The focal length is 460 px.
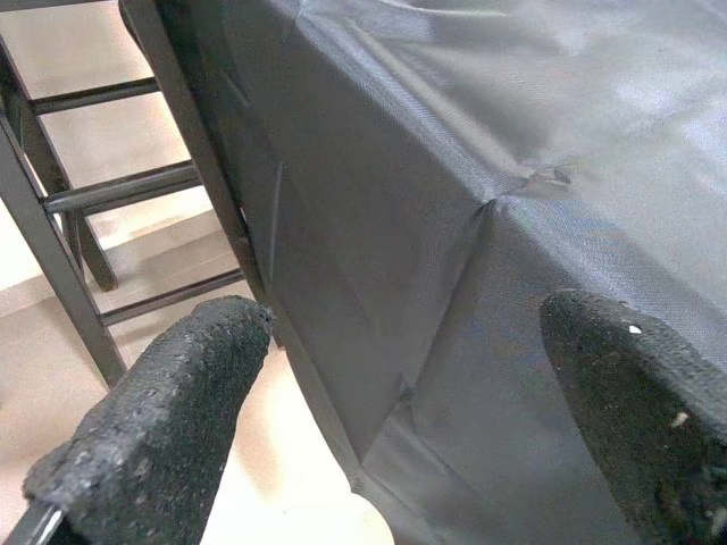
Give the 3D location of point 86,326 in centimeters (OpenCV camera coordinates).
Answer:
(-40.5, 7.5, 66.1)

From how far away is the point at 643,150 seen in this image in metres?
0.159

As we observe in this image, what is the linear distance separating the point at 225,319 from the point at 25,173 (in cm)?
53.5

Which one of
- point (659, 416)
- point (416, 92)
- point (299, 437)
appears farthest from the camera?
point (299, 437)

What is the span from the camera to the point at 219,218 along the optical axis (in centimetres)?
59.9

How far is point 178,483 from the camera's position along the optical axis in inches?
2.58

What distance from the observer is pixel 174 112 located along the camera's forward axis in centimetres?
49.9

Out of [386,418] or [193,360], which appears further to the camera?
[386,418]

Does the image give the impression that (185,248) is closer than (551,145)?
No

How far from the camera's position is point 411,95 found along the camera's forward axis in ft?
0.621

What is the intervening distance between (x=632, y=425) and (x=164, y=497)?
0.229ft

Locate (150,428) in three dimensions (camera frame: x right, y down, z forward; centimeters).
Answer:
(-2.8, 2.0, 6.0)

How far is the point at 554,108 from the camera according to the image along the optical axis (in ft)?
0.559

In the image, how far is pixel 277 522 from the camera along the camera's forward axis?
2.373 ft

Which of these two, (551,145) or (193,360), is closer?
(193,360)

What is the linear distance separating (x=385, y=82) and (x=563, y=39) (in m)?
0.076

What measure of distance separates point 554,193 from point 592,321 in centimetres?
7.7

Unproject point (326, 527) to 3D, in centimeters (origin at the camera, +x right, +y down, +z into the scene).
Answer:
(-6.8, 39.7, 72.6)

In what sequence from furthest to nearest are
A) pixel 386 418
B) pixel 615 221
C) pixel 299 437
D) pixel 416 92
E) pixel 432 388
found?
1. pixel 299 437
2. pixel 386 418
3. pixel 432 388
4. pixel 416 92
5. pixel 615 221

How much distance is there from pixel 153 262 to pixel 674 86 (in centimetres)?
92.5

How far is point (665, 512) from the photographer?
0.066m

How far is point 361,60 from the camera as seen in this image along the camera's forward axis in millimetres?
207

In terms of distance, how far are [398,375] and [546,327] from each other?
0.203 meters
